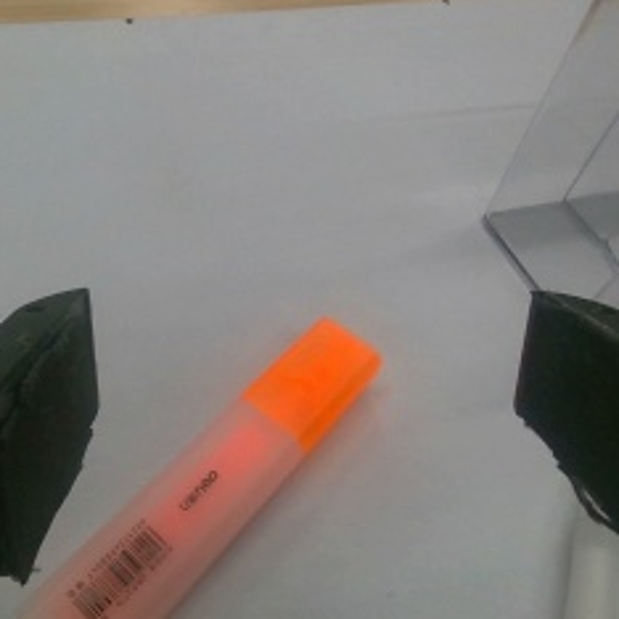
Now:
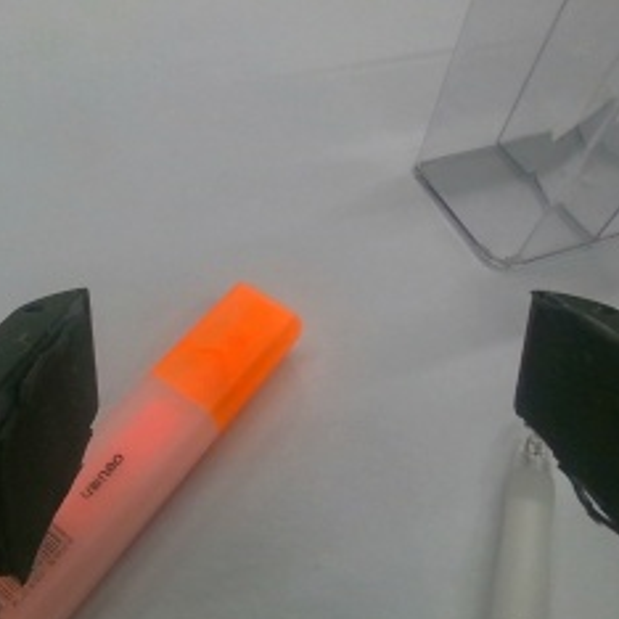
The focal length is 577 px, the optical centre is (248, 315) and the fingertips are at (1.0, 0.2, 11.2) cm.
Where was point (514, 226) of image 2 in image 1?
[582, 283]
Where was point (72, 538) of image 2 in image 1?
[171, 546]
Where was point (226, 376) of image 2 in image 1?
[312, 405]
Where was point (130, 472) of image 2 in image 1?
[224, 488]
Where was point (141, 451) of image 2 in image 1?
[234, 469]
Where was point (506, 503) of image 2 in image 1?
[574, 549]
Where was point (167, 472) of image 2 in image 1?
[256, 490]
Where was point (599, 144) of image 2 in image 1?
out of view
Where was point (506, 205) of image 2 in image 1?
[574, 261]
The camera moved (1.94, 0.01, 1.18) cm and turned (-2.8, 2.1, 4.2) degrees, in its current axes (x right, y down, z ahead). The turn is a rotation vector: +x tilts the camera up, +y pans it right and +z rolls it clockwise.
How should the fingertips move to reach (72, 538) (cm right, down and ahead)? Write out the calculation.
Same point in image 1: (171, 546)
Lens distortion: small
Without the rotation = (171, 546) rotated by (2.8, -2.1, -4.2) degrees = (167, 521)
Parallax in x = 167 - 72 = 95 px
Pixels from centre = 167 - 248 = -81 px
Depth = (focal length * move right - pixels from centre * move ahead) / parallax = (577 * 1.94 - (-81) * 1.18) / 95 = (1119.38 - (-95.58)) / 95 = 1214.96 / 95 = 12.8 cm
Right of the camera = (x - centre x) * depth / focal length = (72 - 248) * 12.8 / 577 = -3.9 cm
Down from the camera = (y - centre y) * depth / focal length = (538 - 315) * 12.8 / 577 = 4.9 cm
Offset = (right, down, depth) - fingertips = (-3.9, 4.9, 12.8) - (1.0, 0.2, 11.2) = (-4.9, 4.7, 1.6) cm
Would the fingertips close on that exact spot? no
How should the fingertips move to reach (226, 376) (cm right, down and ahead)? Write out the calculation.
Same point in image 1: (312, 405)
Lens distortion: small
Without the rotation = (312, 405) rotated by (2.8, -2.1, -4.2) degrees = (296, 372)
Parallax in x = 296 - 226 = 70 px
Pixels from centre = 296 - 248 = 48 px
Depth = (focal length * move right - pixels from centre * move ahead) / parallax = (577 * 1.94 - 48 * 1.18) / 70 = (1119.38 - 56.64) / 70 = 1062.74 / 70 = 15.2 cm
Right of the camera = (x - centre x) * depth / focal length = (226 - 248) * 15.2 / 577 = -0.6 cm
Down from the camera = (y - centre y) * depth / focal length = (376 - 315) * 15.2 / 577 = 1.6 cm
Offset = (right, down, depth) - fingertips = (-0.6, 1.6, 15.2) - (1.0, 0.2, 11.2) = (-1.6, 1.4, 4.0) cm
Would the fingertips close on that exact spot? no
